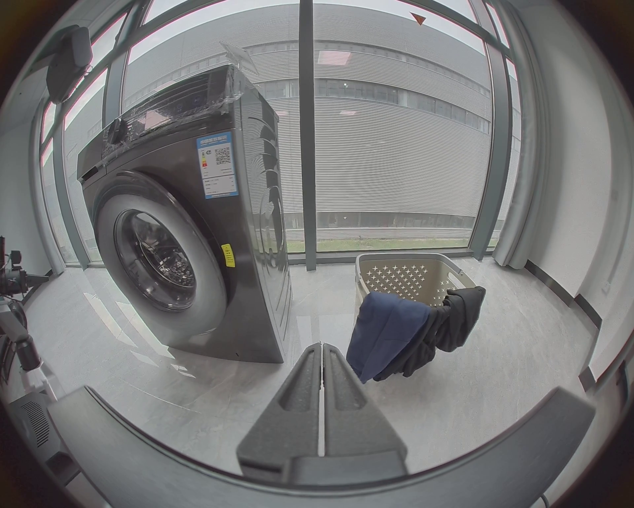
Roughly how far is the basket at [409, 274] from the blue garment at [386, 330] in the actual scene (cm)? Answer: Around 35.1 centimeters.
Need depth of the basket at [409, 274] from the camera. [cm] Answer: Depth: 63.1 centimeters.
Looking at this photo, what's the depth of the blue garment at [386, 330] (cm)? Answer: Roughly 36.3 centimeters from the viewpoint.
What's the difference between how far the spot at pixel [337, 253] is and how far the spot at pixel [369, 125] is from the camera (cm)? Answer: Close to 37.0 centimeters.
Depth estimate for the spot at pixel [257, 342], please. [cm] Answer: It's roughly 49.2 centimeters from the lens.
